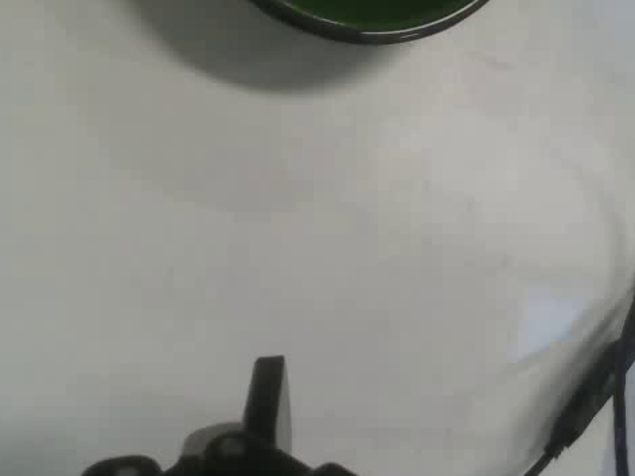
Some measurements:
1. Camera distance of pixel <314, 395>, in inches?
About 15.1in
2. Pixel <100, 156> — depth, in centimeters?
About 35.4cm
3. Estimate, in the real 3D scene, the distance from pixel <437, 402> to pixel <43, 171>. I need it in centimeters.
About 21.4cm
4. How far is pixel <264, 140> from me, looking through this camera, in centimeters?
About 37.3cm
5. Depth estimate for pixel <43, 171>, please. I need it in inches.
About 13.7in
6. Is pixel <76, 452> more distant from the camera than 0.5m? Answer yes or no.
No
